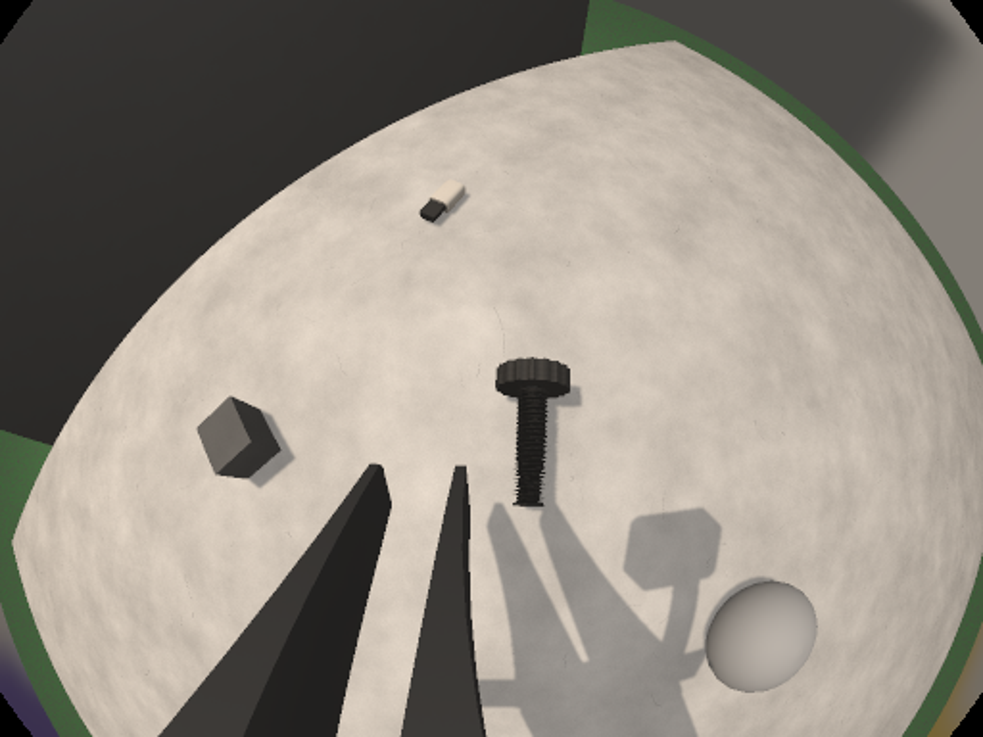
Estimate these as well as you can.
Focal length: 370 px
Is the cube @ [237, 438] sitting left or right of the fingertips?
left
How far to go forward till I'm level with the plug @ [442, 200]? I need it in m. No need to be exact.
about 0.18 metres
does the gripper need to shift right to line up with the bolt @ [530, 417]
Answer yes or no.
yes
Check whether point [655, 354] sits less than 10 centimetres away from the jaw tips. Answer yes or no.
no
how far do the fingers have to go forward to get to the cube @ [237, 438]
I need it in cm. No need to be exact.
about 5 centimetres
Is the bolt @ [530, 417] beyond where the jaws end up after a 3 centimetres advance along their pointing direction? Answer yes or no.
yes
